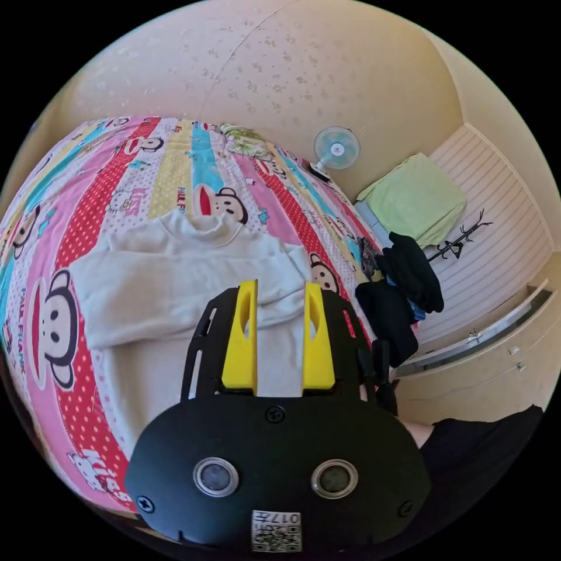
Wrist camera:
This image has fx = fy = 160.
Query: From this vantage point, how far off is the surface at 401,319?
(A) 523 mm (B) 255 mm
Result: A
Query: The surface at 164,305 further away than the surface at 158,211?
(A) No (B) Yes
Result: A
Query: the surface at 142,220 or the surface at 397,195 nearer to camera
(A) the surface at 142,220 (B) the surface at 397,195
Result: A
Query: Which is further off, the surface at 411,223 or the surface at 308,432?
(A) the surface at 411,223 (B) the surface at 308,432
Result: A
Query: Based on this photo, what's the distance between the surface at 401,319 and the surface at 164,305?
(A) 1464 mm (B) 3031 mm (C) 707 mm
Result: C
